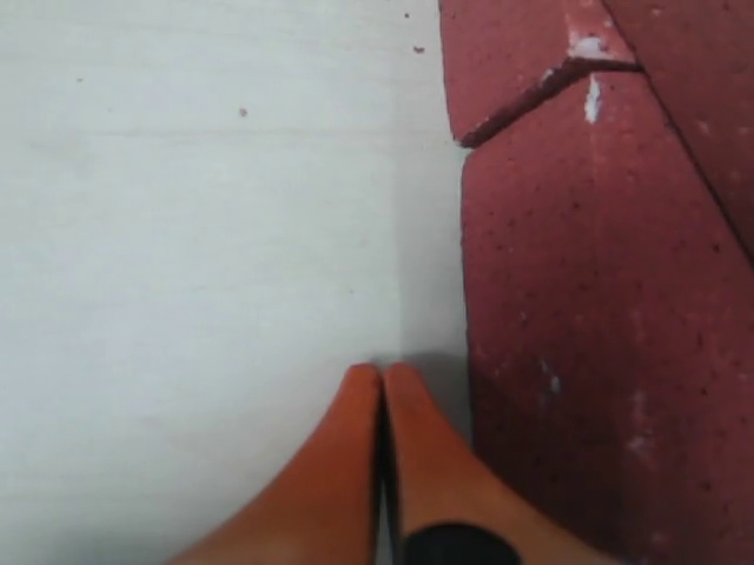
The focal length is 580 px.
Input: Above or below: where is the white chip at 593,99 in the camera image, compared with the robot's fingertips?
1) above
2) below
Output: 1) above
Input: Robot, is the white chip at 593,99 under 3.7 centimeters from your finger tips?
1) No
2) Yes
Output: 1) No
